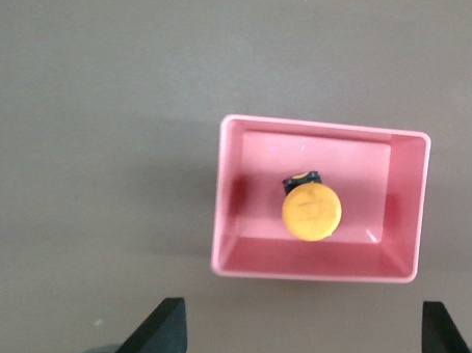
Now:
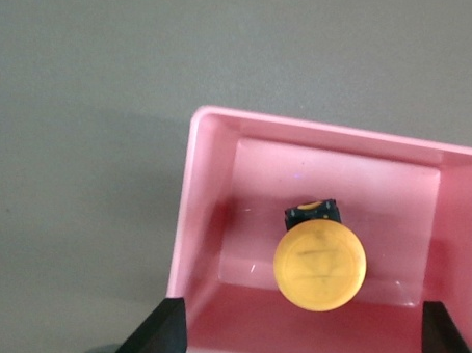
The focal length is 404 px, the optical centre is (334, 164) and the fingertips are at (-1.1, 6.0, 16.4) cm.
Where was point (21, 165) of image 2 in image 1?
[82, 162]
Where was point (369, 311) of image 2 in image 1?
[346, 246]
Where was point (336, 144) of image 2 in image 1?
[315, 132]
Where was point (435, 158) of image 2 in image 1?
[385, 137]
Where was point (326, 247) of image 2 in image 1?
[315, 199]
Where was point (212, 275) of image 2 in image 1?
[233, 232]
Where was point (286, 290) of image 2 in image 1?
[291, 228]
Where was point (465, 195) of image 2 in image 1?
[406, 162]
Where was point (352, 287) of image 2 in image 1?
[333, 223]
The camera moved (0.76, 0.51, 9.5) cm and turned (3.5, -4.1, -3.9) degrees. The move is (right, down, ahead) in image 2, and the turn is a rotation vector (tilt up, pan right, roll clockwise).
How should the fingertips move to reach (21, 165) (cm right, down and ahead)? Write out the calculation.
In image 1: (82, 162)
Lens distortion: small
With the camera's turn undone = (82, 162) rotated by (-3.5, 4.1, 3.9) degrees = (120, 171)
Shift in x = 120 − 21 = 99 px
Pixels from centre = 120 − 334 = -214 px
Depth = (focal length × move right − pixels from centre × move ahead) / shift = (404 × 0.76 − (-214) × 9.5) / 99 = (307.04 − (-2033)) / 99 = 2340.04 / 99 = 23.6 cm
Right of the camera ≈ -18.5 cm
Down from the camera ≈ 0.1 cm
Offset = (right, down, depth) − fingertips = (-18.5, 0.1, 23.6) − (-1.1, 6.0, 16.4) = (-17.4, -5.9, 7.2) cm
Between the fingers? no
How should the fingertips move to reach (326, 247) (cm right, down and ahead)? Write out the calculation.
In image 1: (315, 199)
Lens distortion: small
With the camera's turn undone = (315, 199) rotated by (-3.5, 4.1, 3.9) degrees = (341, 224)
Shift in y = 224 − 247 = -23 px
Pixels from centre = 224 − 164 = 60 px
Depth = (focal length × move down − pixels from centre × move ahead) / shift = (404 × 0.51 − 60 × 9.5) / (-23) = (206.04 − 570) / (-23) = -363.96 / (-23) = 15.8 cm
Right of the camera = (x − centre x) × depth / focal length = (326 − 334) × 15.8 / 404 = -0.3 cm
Down from the camera = (y − centre y) × depth / focal length = (247 − 164) × 15.8 / 404 = 3.2 cm
Offset = (right, down, depth) − fingertips = (-0.3, 3.2, 15.8) − (-1.1, 6.0, 16.4) = (0.8, -2.8, -0.6) cm
Between the fingers? no
